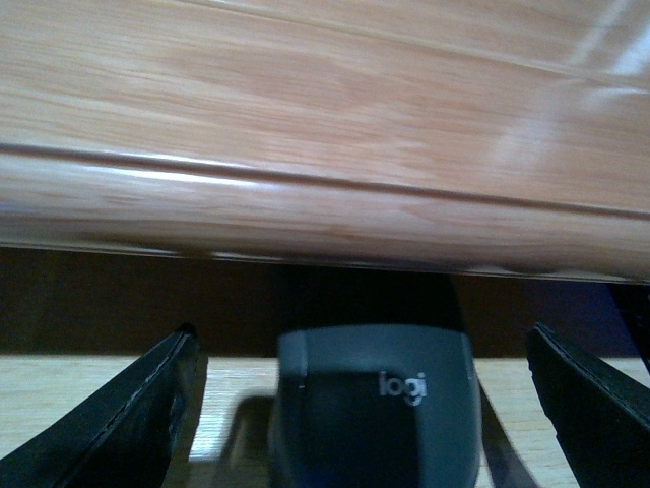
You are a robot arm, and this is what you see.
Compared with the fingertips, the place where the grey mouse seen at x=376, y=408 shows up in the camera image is lower.
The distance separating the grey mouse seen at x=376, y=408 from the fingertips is 1.7cm.
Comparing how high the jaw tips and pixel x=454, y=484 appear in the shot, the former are higher.
